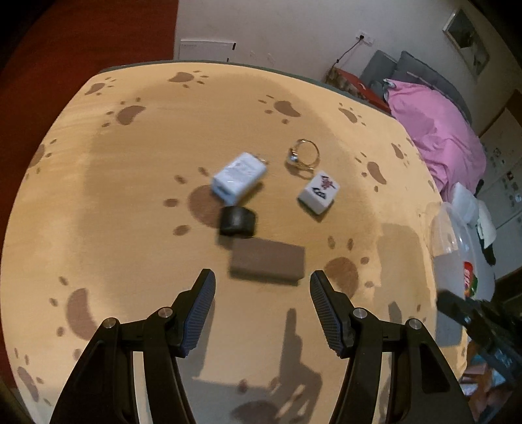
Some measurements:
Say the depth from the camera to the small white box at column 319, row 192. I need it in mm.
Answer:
187
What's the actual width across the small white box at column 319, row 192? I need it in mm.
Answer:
29
